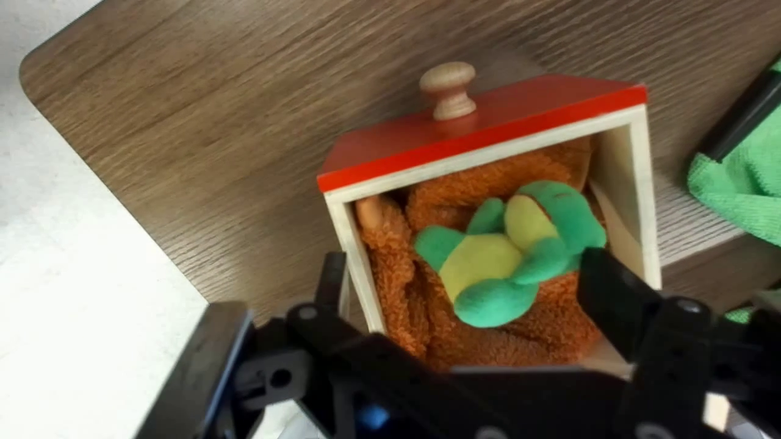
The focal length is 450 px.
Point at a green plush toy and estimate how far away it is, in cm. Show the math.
Position in the image: (488, 263)
Edges: (445, 288), (587, 204)
Span in pixels = sqrt((587 - 445)**2 + (288 - 204)**2) = 165 px
True span ~ 5.8 cm
Distance = focal length * true span / span in pixels = 450 * 5.8 / 165 = 15.8 cm
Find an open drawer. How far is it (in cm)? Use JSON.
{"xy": [482, 149], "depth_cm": 14.9}
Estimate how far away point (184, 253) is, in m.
0.28
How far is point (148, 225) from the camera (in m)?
0.27
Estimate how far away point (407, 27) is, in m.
0.22
